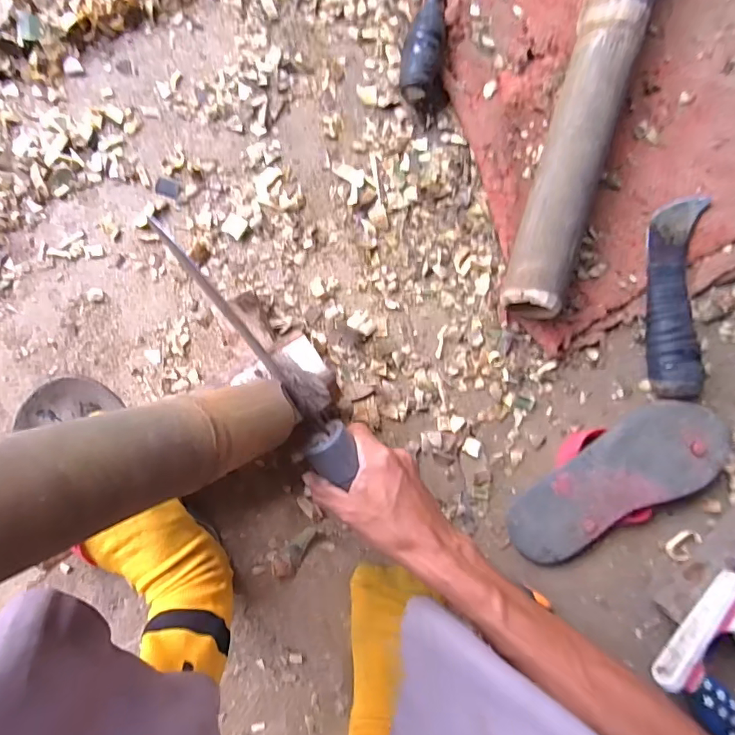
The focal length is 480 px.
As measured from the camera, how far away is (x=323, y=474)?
1.268 feet

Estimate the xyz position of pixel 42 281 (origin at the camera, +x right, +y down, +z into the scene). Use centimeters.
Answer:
(-31.4, -8.3, 42.1)

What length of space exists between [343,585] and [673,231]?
0.493 metres

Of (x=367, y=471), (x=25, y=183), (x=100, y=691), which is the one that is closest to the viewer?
(x=100, y=691)

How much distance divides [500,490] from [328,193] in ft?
1.148

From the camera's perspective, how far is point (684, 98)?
557 millimetres

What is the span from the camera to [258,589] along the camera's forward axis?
0.466 metres

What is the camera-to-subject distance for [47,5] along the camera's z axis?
407 millimetres

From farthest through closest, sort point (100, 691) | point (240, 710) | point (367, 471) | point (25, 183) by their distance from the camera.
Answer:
point (240, 710) → point (25, 183) → point (367, 471) → point (100, 691)

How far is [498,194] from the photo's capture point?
509mm

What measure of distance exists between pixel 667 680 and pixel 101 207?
677 mm

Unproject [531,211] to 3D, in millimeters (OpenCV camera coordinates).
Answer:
(150, -148, 485)

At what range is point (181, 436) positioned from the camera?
0.243m

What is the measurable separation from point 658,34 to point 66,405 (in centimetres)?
68.1

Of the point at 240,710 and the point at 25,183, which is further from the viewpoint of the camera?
the point at 240,710

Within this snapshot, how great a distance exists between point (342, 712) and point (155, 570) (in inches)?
10.31

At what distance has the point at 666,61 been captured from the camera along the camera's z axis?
0.553m

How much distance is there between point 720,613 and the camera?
0.483 meters

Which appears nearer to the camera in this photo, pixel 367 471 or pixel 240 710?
pixel 367 471

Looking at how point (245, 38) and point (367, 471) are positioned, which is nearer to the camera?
point (367, 471)

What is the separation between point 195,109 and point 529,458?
0.484 metres

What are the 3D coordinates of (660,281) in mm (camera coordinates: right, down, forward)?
(290, -88, 539)

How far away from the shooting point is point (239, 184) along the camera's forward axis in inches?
18.23
